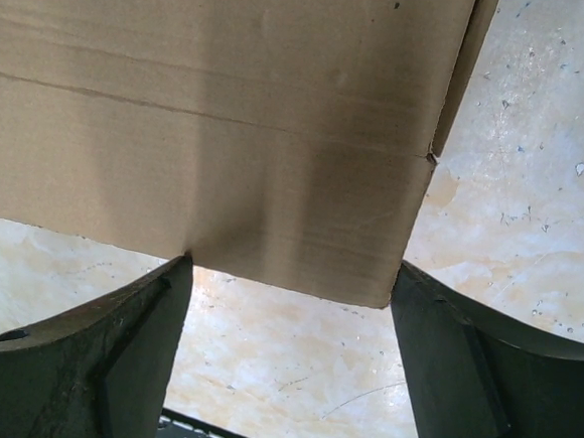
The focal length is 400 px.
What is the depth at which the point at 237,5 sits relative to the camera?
0.338 ft

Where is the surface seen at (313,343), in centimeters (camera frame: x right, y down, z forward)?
(1.5, 8.4, 26.8)

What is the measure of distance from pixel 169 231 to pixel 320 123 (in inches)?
2.67

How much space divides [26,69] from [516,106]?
18.1 centimetres

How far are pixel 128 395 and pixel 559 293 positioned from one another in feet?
0.673

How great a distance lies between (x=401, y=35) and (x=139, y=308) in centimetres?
9.6

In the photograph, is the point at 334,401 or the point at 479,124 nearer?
the point at 479,124

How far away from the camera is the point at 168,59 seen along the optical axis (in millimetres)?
114

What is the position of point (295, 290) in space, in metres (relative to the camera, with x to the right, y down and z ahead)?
(0.001, 0.026, 0.144)

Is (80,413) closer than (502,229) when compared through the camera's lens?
Yes

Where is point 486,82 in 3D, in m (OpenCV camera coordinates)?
(0.080, -0.056, 0.159)

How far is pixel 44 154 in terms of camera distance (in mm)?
138

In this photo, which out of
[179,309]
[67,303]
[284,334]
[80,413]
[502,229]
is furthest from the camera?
[67,303]

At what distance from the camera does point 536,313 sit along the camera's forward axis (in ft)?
0.684

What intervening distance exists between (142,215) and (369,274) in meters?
0.083

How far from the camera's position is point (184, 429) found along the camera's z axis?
1.222ft

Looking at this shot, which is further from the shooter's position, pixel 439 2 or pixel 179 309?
pixel 179 309

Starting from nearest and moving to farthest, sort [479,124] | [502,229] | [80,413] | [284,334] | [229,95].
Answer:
[80,413], [229,95], [479,124], [502,229], [284,334]

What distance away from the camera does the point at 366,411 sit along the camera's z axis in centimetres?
29.0

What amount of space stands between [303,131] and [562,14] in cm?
11.1

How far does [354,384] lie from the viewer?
0.911 feet

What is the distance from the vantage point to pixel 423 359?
108 millimetres

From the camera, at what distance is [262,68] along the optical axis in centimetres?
10.9
